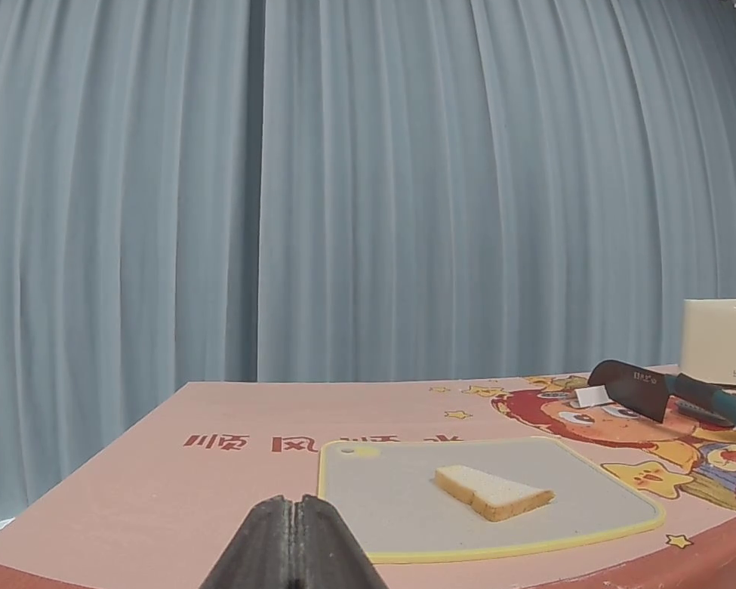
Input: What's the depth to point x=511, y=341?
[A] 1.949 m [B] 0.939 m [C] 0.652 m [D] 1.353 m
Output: D
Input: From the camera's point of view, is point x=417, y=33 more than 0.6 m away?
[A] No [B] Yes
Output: B
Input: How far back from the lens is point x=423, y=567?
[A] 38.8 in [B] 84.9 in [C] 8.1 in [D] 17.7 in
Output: C
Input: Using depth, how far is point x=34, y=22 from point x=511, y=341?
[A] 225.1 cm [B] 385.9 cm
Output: A
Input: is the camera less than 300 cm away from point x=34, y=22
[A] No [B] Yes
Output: B
